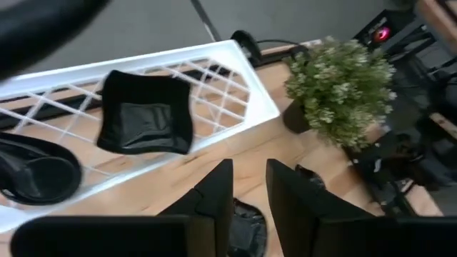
the square plate at 146,115, width
I need it in millimetres. Roughly is fine. Answer: 90 mm
How far is the white lattice rack at 235,68 to the rounder dark plate at 36,171 in millimetres? Roughly is fine. Answer: 265 mm
what depth is the white lattice rack at 235,68 at
I need it in millimetres. Roughly is fine. Answer: 348 mm
